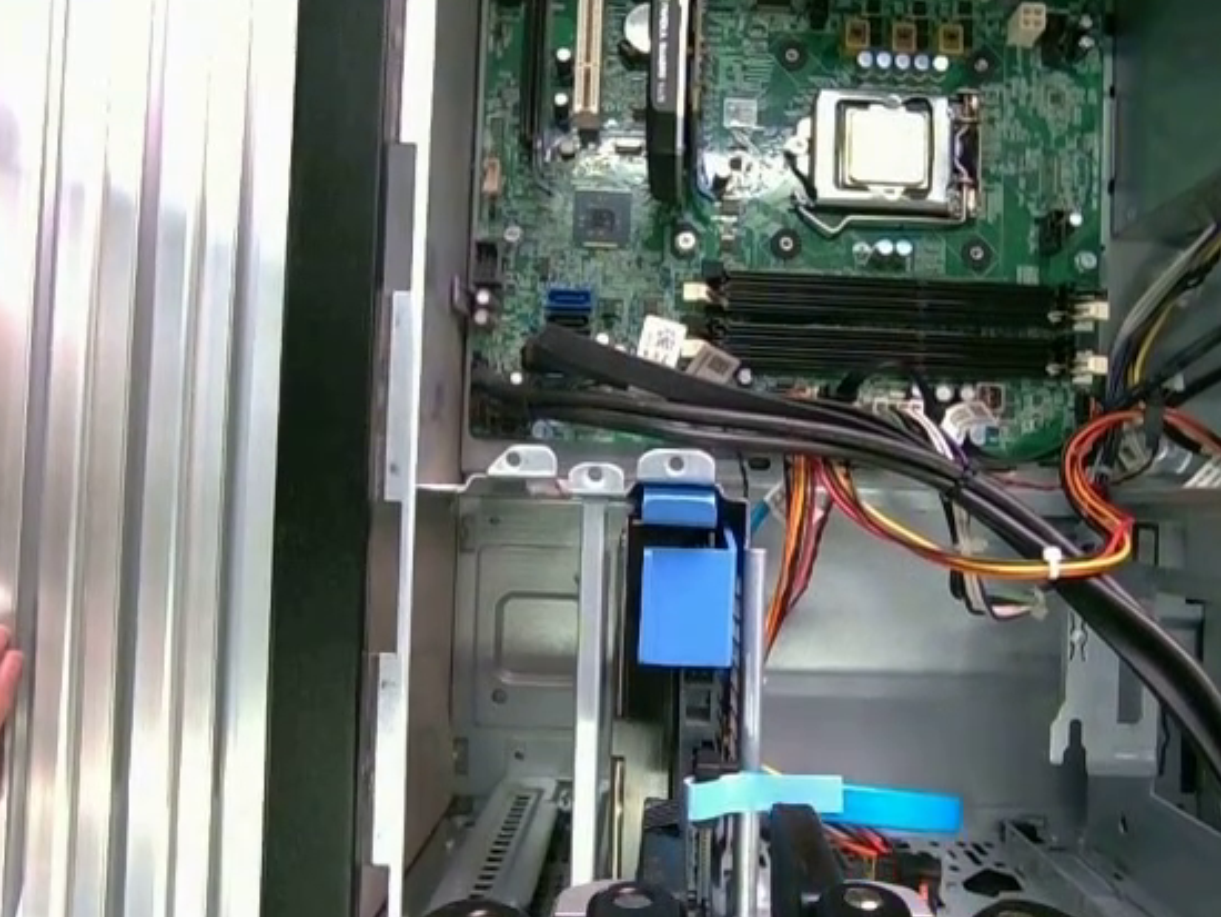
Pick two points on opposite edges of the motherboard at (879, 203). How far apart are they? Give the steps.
True size ≈ 24.4 cm
Opposite edges: (476, 203), (1100, 203)
Size in pixels = 1100 − 476 = 624 px
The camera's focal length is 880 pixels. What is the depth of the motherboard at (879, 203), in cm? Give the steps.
Distance = focal length × true size / size in pixels = 880 × 24.4 / 624 = 34.4 cm
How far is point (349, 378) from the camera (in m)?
0.177
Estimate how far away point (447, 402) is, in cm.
30.8
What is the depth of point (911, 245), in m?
0.340
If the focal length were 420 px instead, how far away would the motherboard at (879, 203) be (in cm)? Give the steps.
Distance = focal length × true size / size in pixels = 420 × 24.4 / 624 = 16.4 cm
